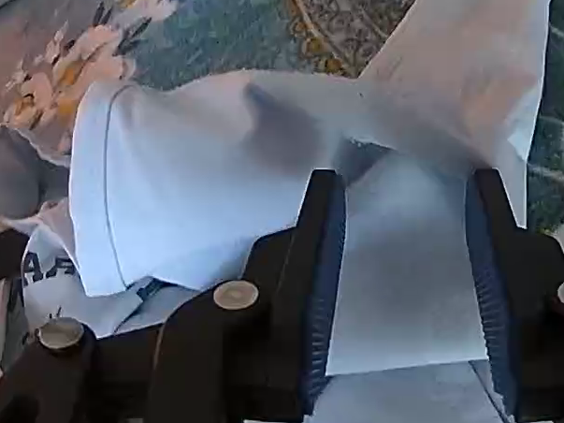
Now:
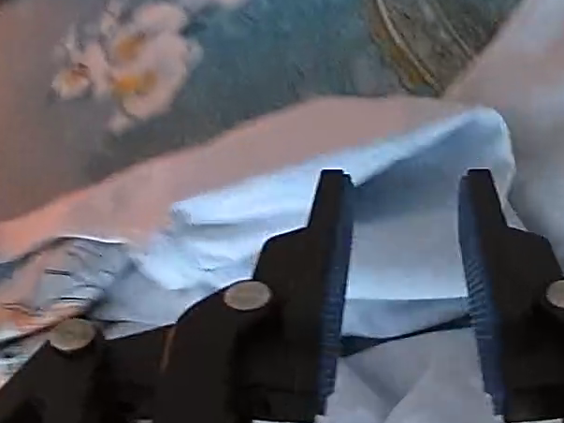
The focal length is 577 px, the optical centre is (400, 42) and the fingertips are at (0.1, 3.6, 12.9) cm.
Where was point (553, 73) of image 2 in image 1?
[463, 46]
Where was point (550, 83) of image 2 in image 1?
[461, 56]
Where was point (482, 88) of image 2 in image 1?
[395, 69]
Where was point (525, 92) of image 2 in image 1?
[436, 67]
